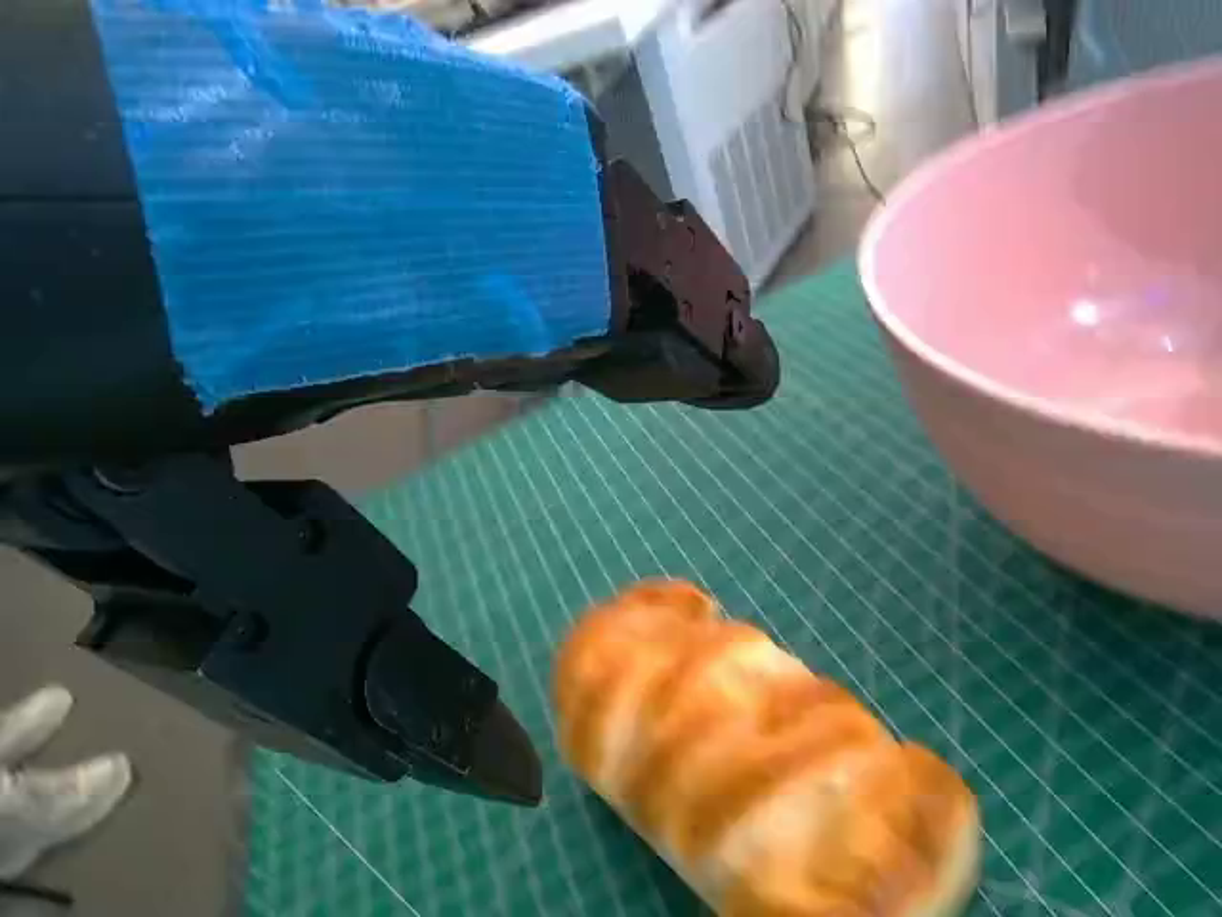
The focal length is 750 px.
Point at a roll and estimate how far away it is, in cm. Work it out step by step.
Pixel: (764, 767)
Edge pixels: (684, 882), (829, 678)
Span in the image = √((829 − 684)² + (882 − 678)²) = 250 px
Real span ≈ 5.8 cm
Depth = focal length × real span / span in the image = 750 × 5.8 / 250 = 17.4 cm
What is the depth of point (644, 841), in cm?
18.4
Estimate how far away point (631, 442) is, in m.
0.342
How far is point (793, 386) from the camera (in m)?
0.334
